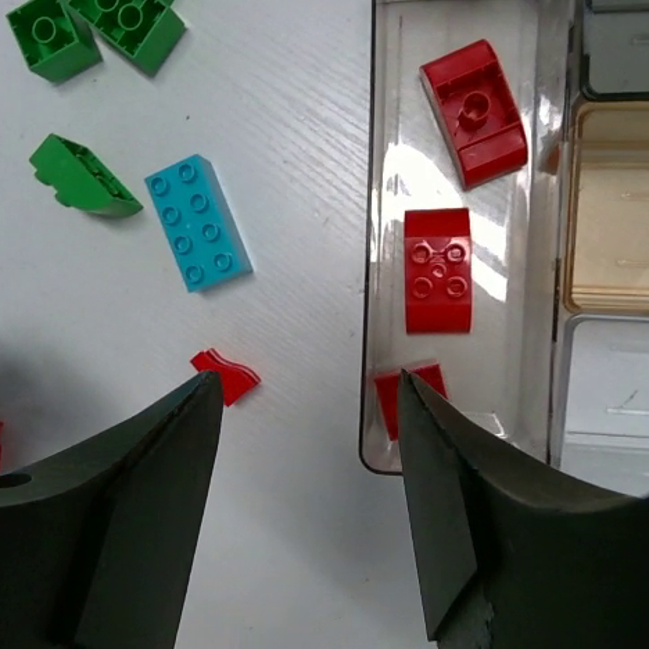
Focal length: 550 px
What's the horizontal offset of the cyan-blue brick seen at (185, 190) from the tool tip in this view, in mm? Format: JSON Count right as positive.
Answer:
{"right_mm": -69}
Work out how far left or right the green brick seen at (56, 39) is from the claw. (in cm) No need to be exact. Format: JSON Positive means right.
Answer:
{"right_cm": -14}
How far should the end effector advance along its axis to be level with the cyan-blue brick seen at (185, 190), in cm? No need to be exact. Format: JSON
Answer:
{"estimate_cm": 14}
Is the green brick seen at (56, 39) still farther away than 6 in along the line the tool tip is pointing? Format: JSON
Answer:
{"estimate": true}
